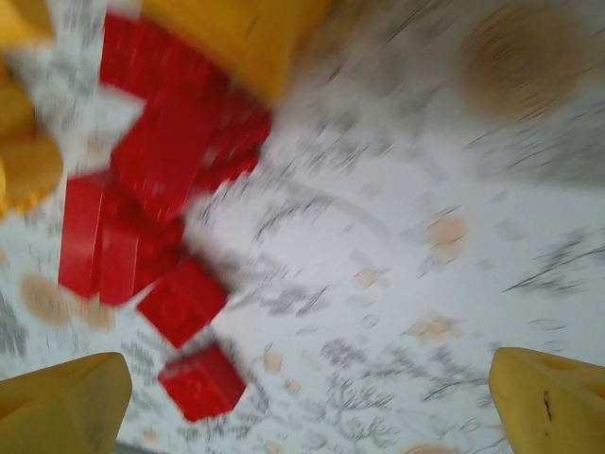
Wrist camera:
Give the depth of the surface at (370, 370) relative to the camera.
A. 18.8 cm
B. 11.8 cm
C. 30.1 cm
A.
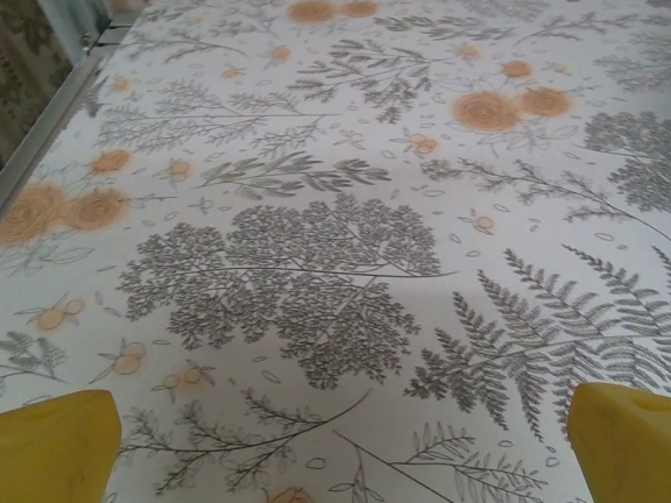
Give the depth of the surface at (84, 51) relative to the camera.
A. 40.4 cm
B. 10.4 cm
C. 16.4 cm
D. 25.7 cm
A.
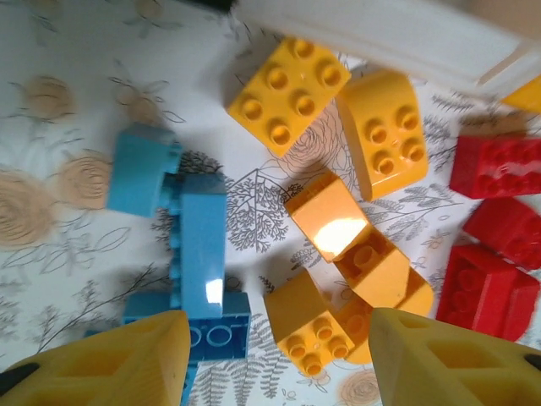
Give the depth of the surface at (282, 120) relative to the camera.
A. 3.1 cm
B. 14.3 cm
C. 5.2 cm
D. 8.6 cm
B.
